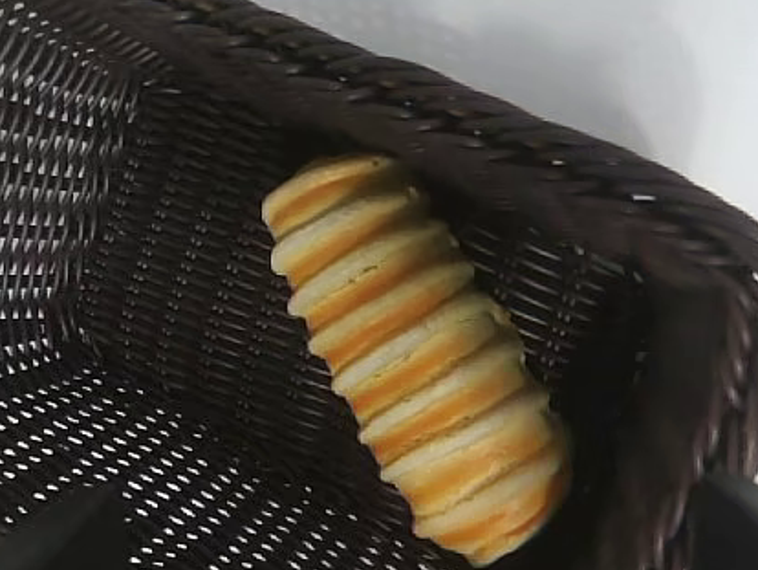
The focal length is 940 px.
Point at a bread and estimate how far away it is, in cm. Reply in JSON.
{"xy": [425, 356], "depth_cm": 29.9}
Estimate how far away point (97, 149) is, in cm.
38.5
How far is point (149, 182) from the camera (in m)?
0.39
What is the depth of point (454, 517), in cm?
29.9
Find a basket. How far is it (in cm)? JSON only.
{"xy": [54, 317], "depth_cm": 39.7}
